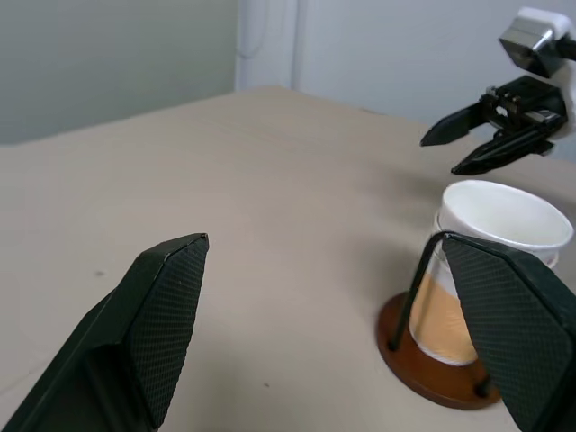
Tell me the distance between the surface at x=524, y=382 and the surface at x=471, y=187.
About 196 millimeters
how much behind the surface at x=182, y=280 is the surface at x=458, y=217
About 122 millimeters
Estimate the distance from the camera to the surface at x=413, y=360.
About 258 millimeters
